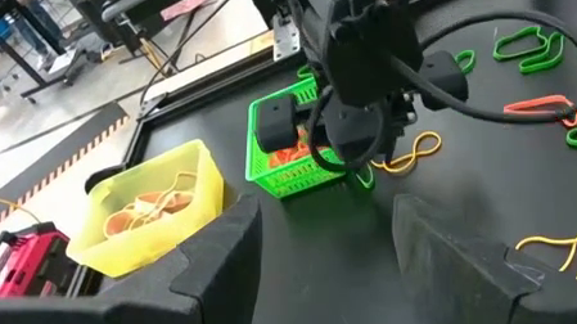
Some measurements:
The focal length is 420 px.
The camera sees point (x=341, y=237) at a depth of 42.7 cm.
Point (x=503, y=73) has a depth from the camera of 47.7 cm.
As the crow flies, point (x=260, y=125) to point (x=341, y=237) is 14.4 cm.
Comparing point (x=415, y=12) with point (x=215, y=178), the nearer to the camera is point (x=215, y=178).
